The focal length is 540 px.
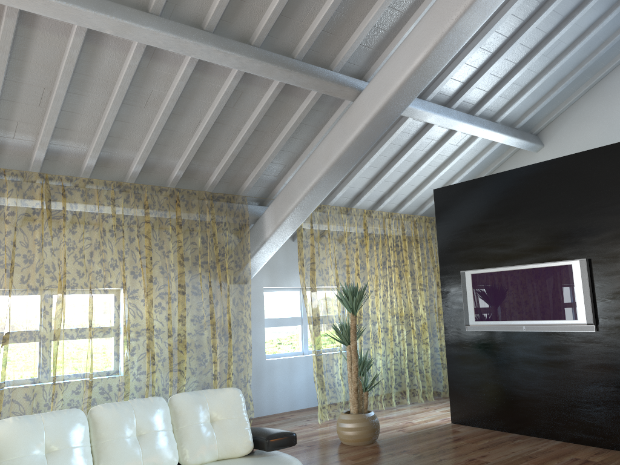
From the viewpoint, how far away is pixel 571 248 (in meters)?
4.92

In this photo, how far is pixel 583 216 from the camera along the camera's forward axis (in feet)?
15.9

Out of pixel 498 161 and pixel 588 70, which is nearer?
pixel 588 70

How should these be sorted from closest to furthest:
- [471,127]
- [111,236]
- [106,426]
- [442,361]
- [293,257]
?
[106,426], [471,127], [293,257], [111,236], [442,361]

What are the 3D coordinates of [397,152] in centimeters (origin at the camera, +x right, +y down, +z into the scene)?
(105, -96, 644)

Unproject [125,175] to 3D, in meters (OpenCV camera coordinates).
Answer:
(-1.82, -0.56, 5.27)

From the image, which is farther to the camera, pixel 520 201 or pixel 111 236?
pixel 111 236

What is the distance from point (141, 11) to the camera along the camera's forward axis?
12.4 feet

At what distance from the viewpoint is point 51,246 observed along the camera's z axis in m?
9.94

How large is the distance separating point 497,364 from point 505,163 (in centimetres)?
308

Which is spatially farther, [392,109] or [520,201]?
[520,201]

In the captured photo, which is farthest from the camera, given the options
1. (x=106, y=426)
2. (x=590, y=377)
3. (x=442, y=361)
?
(x=442, y=361)

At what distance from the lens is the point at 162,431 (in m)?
3.13

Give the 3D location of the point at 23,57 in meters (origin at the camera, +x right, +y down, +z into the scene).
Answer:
(-2.07, -1.26, 3.87)

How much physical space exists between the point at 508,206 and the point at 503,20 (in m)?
1.78

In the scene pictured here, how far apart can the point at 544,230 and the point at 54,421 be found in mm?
4380

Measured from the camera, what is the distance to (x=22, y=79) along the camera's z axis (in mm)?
4020

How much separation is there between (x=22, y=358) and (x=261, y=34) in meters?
7.75

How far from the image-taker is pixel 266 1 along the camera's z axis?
162 inches

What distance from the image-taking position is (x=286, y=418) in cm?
652

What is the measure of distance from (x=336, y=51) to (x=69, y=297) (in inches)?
294

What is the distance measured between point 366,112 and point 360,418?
2.85m

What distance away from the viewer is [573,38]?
5.68 metres
